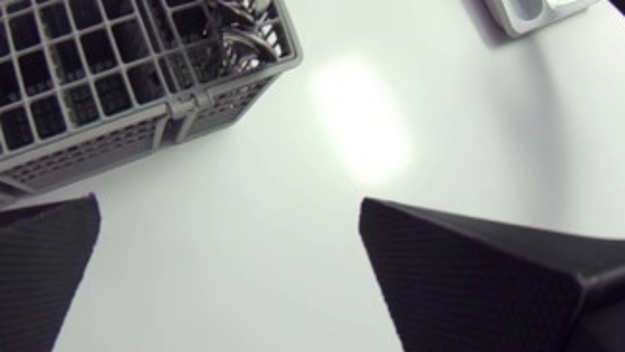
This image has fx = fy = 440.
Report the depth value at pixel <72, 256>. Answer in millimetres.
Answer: 88
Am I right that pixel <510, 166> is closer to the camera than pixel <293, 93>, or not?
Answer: No
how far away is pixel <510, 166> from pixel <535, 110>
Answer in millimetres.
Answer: 82
